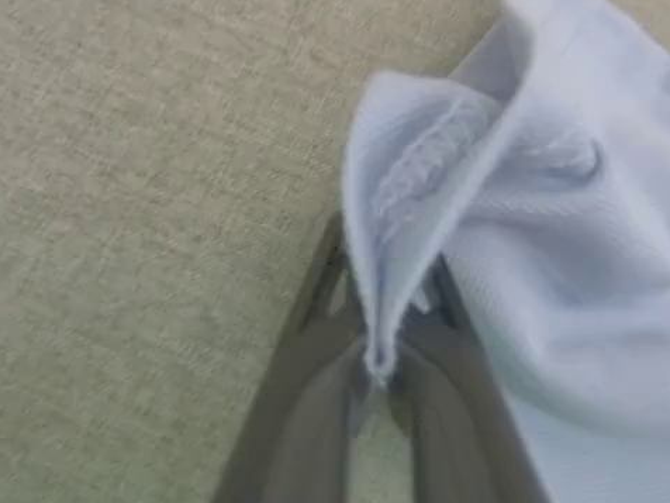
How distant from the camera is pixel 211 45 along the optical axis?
5.86 inches

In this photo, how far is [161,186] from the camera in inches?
5.43

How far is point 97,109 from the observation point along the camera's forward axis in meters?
0.14

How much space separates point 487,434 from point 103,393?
0.08 meters

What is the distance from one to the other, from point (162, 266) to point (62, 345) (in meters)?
0.02

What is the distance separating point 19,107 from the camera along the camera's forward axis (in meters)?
0.14

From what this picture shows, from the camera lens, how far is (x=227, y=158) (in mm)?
142

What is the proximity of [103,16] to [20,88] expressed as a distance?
24 mm

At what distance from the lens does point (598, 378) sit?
0.13 m

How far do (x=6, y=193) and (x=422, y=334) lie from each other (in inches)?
3.62

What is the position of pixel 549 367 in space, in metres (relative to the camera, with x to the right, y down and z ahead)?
(0.038, 0.020, 0.124)

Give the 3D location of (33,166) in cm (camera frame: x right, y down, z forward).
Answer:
(-5.9, -1.7, 13.5)

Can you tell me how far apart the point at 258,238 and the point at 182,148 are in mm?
25

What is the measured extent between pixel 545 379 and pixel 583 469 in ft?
0.06

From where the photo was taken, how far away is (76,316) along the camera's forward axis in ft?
0.42

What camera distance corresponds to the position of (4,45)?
14.0 cm

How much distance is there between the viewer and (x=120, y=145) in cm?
13.9

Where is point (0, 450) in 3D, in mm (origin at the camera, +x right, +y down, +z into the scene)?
(-57, 34, 122)
